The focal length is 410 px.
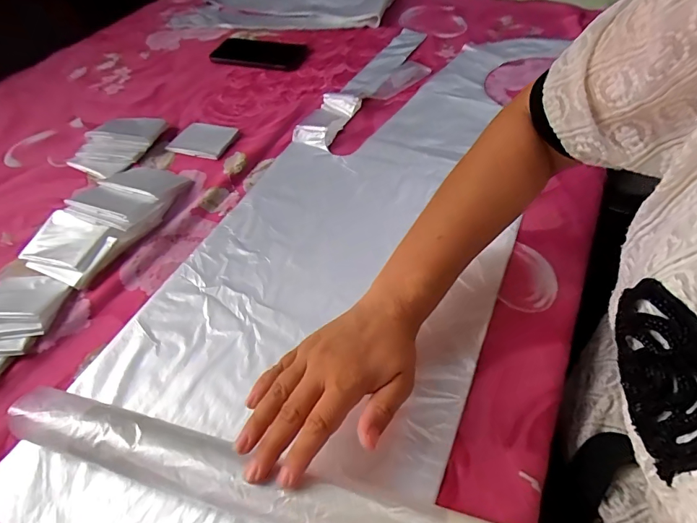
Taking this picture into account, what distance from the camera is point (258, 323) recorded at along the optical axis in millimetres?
378

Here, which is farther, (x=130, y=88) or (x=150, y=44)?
(x=150, y=44)

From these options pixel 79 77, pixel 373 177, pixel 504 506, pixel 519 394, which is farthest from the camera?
pixel 79 77

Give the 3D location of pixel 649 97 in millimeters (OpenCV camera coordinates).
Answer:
(178, -97, 244)

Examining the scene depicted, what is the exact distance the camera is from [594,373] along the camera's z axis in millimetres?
380

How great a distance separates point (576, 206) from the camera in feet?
1.463

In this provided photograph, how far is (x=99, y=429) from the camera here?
28.5 cm

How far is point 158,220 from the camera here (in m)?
0.460

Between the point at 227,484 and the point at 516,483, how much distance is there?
20.0 cm

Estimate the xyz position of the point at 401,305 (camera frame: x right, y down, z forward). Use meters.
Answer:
(0.039, 0.033, 0.304)

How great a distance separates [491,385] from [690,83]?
9.28 inches

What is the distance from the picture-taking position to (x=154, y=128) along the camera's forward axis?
56.8 cm

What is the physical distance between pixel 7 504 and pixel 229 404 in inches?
6.31

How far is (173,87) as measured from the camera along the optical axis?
637 millimetres

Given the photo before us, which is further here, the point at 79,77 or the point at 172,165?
the point at 79,77

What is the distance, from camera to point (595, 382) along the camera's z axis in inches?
14.37

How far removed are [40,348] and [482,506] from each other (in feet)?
1.281

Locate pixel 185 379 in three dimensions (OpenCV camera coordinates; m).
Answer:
(-0.138, 0.100, 0.350)

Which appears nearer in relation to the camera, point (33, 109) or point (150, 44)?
point (33, 109)

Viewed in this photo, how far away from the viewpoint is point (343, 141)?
544 mm

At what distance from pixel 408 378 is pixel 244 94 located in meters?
0.540

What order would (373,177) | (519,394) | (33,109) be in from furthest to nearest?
1. (33,109)
2. (373,177)
3. (519,394)

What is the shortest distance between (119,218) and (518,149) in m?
0.391
